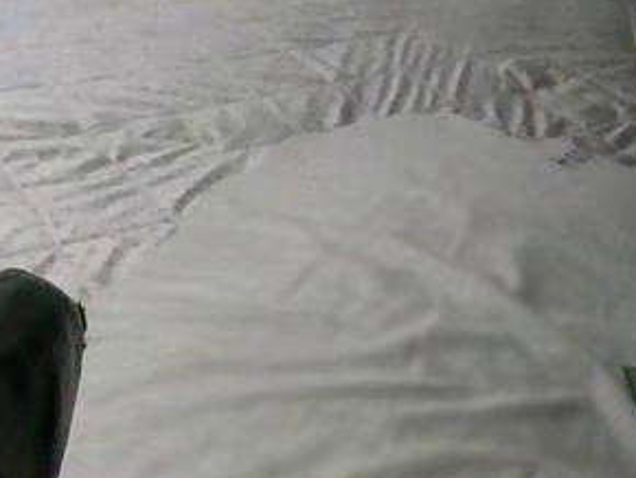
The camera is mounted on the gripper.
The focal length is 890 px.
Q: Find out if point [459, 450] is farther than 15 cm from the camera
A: Yes.
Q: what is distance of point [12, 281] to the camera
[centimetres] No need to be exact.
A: 9
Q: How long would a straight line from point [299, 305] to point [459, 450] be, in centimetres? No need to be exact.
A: 10
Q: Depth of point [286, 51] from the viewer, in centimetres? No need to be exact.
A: 104
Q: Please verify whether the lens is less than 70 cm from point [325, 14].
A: No.
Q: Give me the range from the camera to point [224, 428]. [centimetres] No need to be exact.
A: 34
